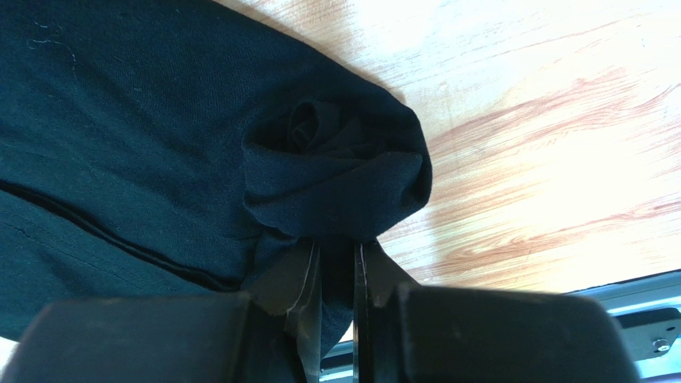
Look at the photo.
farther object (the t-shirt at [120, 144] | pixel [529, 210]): pixel [529, 210]
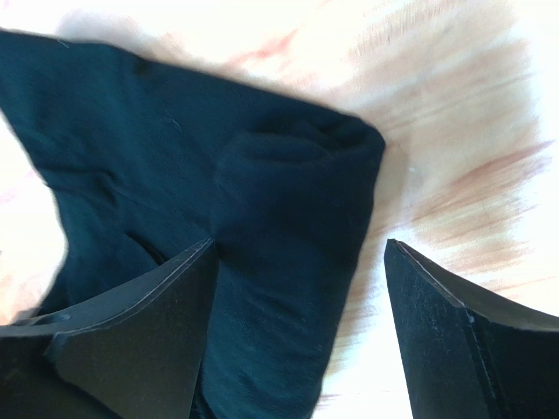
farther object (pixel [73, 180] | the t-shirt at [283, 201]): pixel [73, 180]
